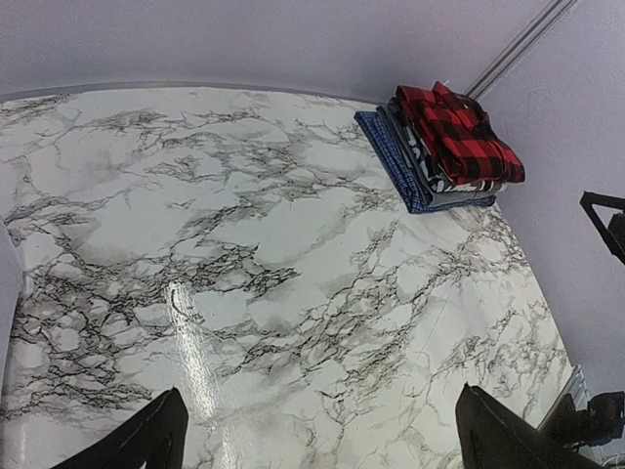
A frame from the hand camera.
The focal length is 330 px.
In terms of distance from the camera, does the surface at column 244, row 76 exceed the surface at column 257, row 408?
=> Yep
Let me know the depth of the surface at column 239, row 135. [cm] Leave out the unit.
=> 43.5
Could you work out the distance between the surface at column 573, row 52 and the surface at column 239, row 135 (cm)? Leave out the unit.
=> 74.1
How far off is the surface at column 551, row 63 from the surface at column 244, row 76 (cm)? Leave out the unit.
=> 68.0
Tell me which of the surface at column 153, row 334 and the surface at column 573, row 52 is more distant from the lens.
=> surface at column 573, row 52
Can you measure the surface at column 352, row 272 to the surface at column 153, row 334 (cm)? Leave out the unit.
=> 24.3
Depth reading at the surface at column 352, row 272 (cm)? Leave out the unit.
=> 40.9
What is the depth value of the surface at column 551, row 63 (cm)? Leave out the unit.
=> 55.5
